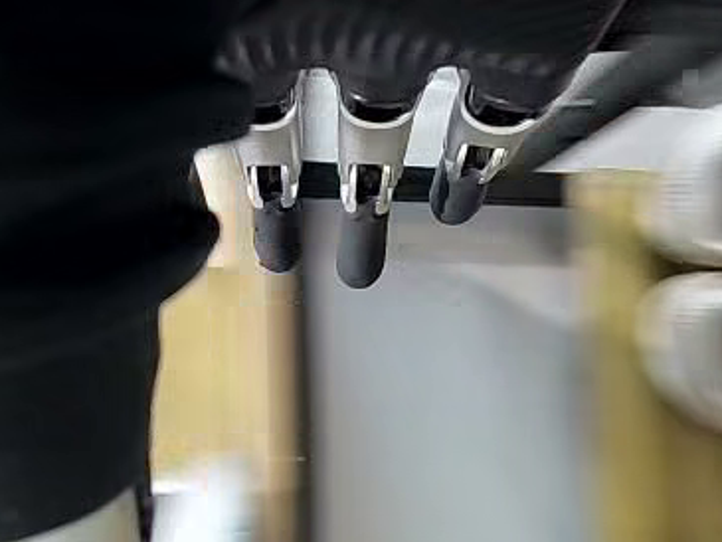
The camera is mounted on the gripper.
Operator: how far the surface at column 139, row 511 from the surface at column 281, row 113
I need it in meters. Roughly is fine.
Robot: 0.08 m
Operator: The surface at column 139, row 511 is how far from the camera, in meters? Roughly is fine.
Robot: 0.06 m
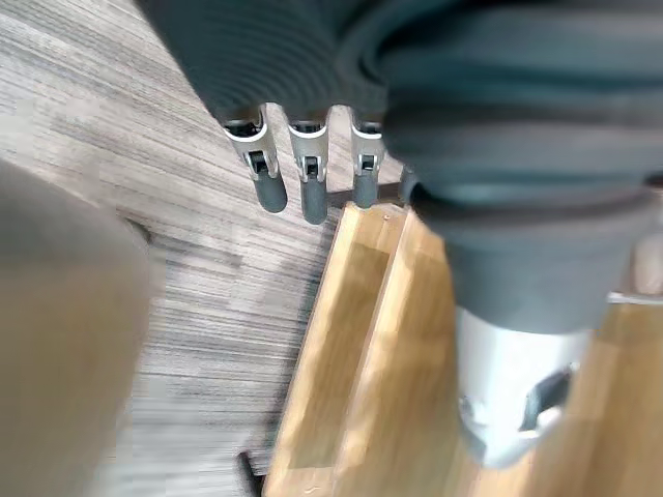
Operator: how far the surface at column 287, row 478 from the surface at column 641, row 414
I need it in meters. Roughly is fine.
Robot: 0.49 m
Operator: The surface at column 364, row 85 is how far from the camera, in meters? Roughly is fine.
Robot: 0.07 m
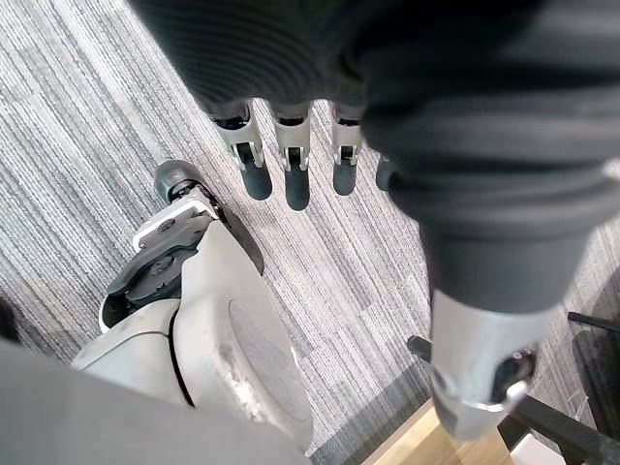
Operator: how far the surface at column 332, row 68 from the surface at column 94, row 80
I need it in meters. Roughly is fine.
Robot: 0.45 m
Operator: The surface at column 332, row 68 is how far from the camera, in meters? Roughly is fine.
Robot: 0.05 m
